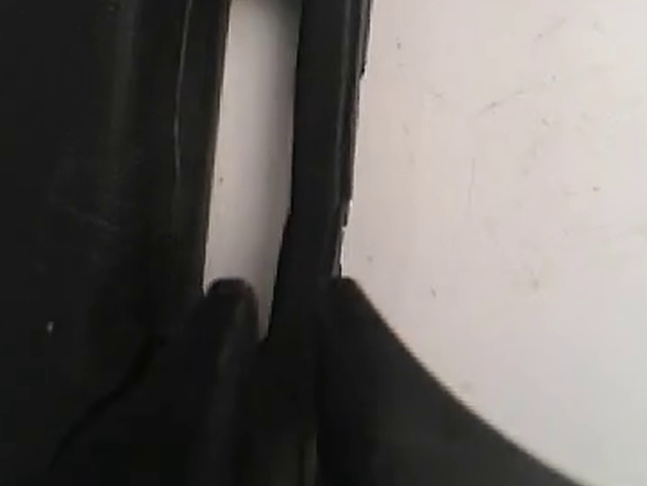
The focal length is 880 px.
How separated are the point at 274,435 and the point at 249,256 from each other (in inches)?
2.39

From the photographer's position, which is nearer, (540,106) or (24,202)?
(24,202)

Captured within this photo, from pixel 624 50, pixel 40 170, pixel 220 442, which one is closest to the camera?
pixel 220 442

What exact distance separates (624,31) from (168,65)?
115mm

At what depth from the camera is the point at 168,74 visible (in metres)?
0.195

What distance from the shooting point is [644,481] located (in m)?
0.238

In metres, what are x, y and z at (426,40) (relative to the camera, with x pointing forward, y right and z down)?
(0.232, 0.027, -0.054)

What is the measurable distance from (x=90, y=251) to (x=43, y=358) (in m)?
0.027

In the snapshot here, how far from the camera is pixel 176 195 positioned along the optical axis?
0.201 meters

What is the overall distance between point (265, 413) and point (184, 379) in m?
0.116

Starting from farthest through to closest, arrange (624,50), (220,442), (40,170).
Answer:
1. (624,50)
2. (40,170)
3. (220,442)

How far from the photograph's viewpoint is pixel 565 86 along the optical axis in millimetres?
228

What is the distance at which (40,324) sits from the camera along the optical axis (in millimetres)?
200

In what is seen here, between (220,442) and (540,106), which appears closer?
(220,442)

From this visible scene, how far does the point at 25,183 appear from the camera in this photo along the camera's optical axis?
19.7 cm

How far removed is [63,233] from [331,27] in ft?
0.254

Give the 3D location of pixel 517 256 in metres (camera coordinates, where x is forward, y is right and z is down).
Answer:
(0.236, 0.050, 0.003)

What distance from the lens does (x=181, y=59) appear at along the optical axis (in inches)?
7.75

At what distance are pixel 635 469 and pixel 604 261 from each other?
0.174ft

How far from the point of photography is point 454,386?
0.799 ft

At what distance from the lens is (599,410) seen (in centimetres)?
23.7

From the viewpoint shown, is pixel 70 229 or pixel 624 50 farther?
pixel 624 50

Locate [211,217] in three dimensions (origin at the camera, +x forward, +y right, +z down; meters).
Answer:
(0.249, -0.032, -0.007)
